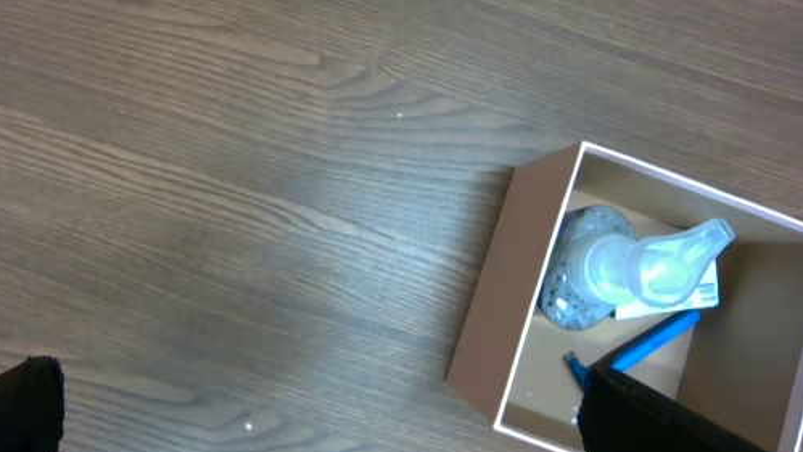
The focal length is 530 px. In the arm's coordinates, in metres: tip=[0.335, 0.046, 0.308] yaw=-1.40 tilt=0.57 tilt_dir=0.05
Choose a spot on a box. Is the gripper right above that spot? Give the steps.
Box: at (736, 369)
Where the gripper would land: (293, 287)
Error right in the image ≈ 0.319 m
Error up in the image ≈ -0.055 m
Image right, in the arm's axes = (cos(yaw), sin(yaw)) = (cos(-1.40), sin(-1.40)) = (0.170, -0.985)
Image up, in the arm's axes = (-sin(yaw), cos(yaw)) = (0.985, 0.170)
Move = error right × image right + error up × image up = 0.319 × (0.170, -0.985) + (-0.055) × (0.985, 0.170) = (0.000, -0.324) m
New position = tip + move = (0.335, 0.046) + (0.000, -0.324) = (0.335, -0.278) m
Length of the move = √(0.000² + (-0.324)²) = 0.324 m
Lined up (within 0.02 m)? 0.324 ≥ 0.02, so no
